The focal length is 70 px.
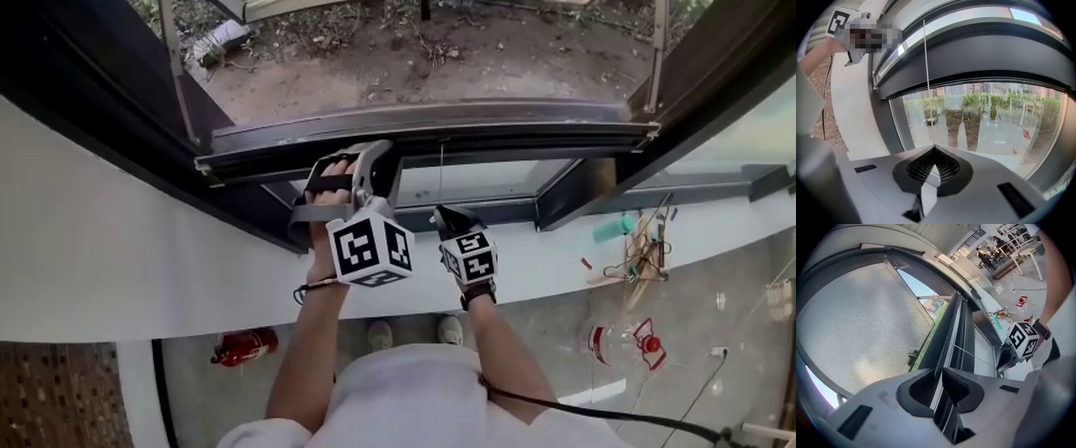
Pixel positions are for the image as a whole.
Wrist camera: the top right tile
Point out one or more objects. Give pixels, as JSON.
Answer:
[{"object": "pull cord", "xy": [926, 65]}, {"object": "screen bar", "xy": [992, 56]}]

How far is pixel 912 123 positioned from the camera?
391mm

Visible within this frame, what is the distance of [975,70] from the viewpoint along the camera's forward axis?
0.080 metres

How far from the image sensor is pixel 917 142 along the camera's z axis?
0.439 metres

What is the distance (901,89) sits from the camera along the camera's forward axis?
17.5 centimetres

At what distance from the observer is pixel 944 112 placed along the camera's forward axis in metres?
0.259

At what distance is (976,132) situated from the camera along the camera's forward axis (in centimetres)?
21.7

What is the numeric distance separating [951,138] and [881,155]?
1.840 feet

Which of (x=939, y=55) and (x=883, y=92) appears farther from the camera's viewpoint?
(x=883, y=92)

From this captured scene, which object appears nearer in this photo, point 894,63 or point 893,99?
point 894,63

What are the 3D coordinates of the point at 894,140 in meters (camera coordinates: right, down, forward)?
(-0.321, 0.216, 0.444)

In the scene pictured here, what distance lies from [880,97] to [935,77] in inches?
13.46

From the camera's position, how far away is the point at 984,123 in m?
0.193

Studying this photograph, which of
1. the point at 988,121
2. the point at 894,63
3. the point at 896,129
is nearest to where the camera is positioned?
the point at 894,63

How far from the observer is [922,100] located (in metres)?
0.297

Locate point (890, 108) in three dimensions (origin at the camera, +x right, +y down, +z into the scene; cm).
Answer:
(-30.3, -2.8, 39.3)

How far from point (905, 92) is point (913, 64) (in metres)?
0.152

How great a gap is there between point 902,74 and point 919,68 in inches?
2.60
